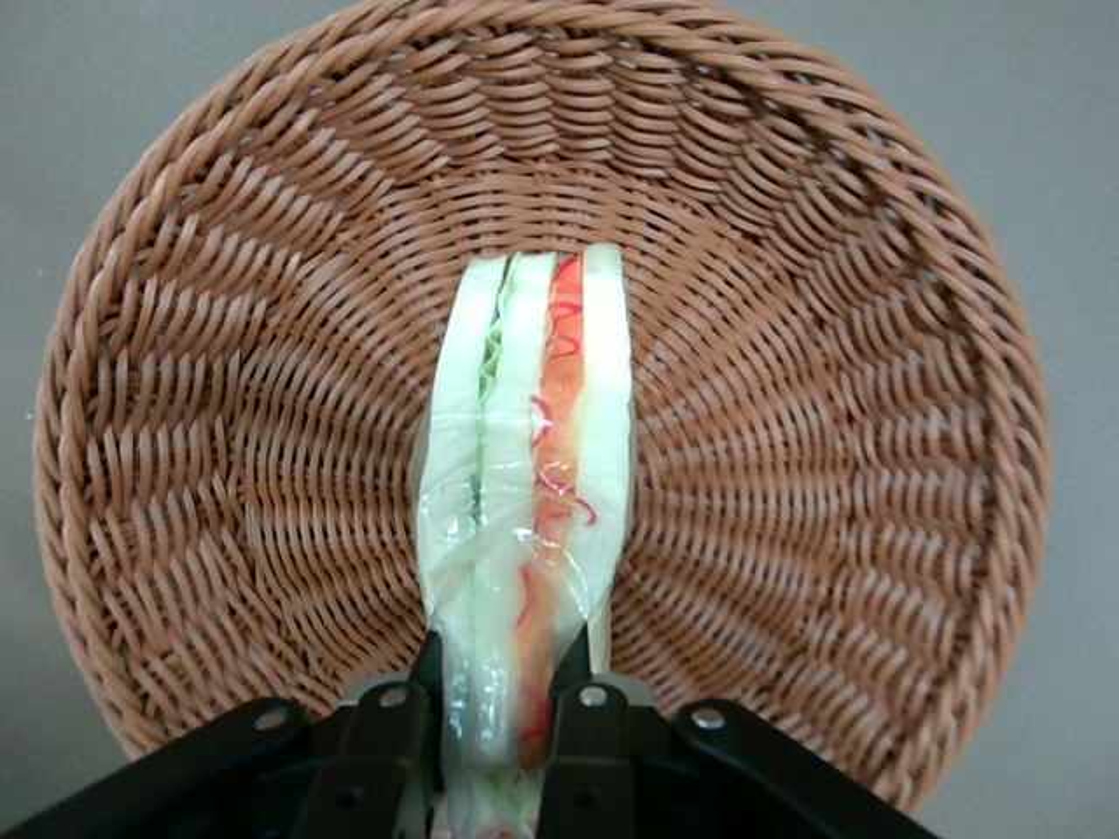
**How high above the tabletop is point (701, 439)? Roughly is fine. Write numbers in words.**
fifteen millimetres

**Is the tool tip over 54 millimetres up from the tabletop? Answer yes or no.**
yes

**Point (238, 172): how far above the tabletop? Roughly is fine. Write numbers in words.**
forty-six millimetres

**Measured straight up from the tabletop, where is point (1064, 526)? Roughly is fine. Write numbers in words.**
zero millimetres

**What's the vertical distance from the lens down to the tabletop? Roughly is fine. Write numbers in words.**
two hundred forty-five millimetres

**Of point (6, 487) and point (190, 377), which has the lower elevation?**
point (6, 487)

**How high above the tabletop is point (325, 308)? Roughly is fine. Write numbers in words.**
fifteen millimetres

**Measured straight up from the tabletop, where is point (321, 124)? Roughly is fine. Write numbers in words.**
forty-two millimetres

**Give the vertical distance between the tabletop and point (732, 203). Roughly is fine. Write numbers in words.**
twenty millimetres

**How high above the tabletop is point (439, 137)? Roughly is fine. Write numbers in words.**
twenty-six millimetres

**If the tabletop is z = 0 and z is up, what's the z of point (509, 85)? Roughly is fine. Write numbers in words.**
thirty-eight millimetres

